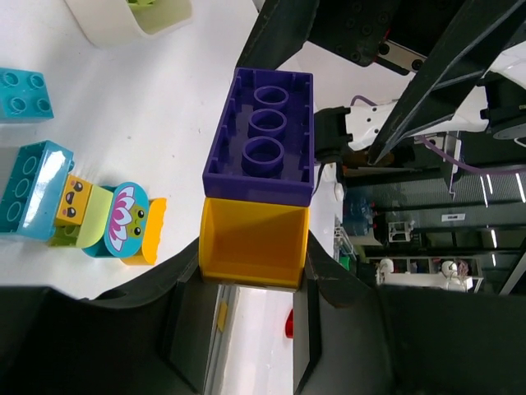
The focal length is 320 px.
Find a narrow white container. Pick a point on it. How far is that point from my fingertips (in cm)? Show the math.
Where the fingertips would meet: at (249, 236), depth ≈ 14.9 cm
Narrow white container: at (108, 22), depth ≈ 25.5 cm
Ahead = object depth - fingertip depth = 25.5 - 14.9 = 10.6 cm
Right of the fingertips ≈ -11.7 cm
Down from the fingertips ≈ -15.9 cm
Total distance = √(ahead² + right² + down²) = √(10.6² + (-11.7)² + (-15.9)²) = 22.4 cm
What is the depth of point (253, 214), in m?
0.103
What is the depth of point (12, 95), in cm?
20.4
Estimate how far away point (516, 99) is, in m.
0.420
